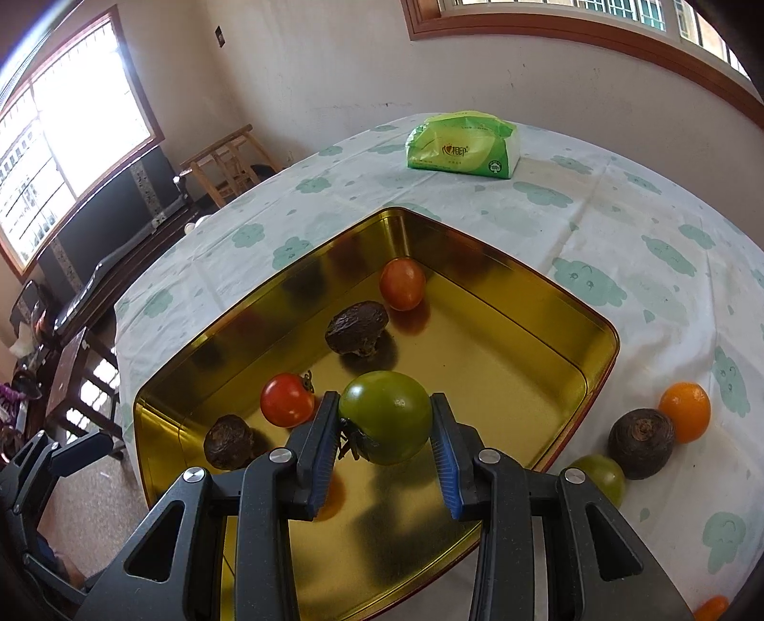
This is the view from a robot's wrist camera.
the round green tomato grip opening (cm) = 3.5
further back: the gold-lined rectangular tin or the round green tomato = gold-lined rectangular tin
